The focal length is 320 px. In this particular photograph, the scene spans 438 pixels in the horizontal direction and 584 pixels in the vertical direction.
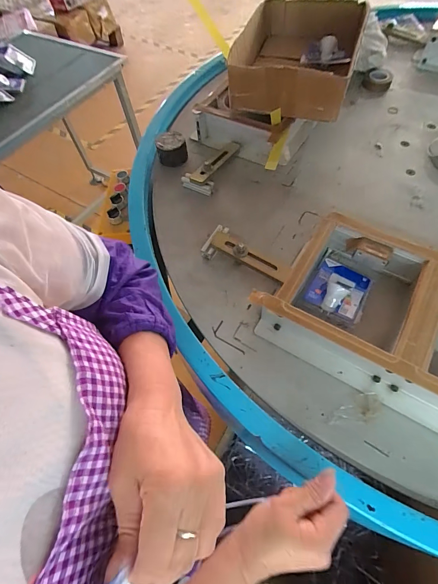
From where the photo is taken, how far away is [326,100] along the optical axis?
0.554 metres

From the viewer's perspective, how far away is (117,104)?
2389 mm

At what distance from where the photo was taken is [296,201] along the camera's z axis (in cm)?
59.3

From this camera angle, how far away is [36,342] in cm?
21.9

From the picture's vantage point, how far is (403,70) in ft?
2.626

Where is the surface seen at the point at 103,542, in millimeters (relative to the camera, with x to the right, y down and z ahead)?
(-83, 180, 230)

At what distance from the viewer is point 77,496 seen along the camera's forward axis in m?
0.208

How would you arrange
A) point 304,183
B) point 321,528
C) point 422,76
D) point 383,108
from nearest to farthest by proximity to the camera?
point 321,528 < point 304,183 < point 383,108 < point 422,76

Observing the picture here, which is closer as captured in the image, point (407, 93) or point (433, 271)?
point (433, 271)

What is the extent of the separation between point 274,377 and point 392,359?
0.144m

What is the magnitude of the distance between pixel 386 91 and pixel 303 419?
776mm

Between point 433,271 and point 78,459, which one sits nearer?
point 78,459

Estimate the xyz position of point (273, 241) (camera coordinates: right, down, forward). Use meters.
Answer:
(0.092, -0.085, 0.535)

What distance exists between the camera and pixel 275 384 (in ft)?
1.393

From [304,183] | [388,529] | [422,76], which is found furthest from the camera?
[422,76]

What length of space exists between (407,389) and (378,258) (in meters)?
0.176

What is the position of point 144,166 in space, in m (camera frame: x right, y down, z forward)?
(-0.161, -0.272, 0.689)

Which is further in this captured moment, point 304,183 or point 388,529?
point 304,183

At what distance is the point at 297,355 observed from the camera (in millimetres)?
441

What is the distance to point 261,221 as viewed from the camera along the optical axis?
1.879 ft

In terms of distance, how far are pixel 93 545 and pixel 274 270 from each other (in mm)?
387

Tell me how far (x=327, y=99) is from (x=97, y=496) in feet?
2.099
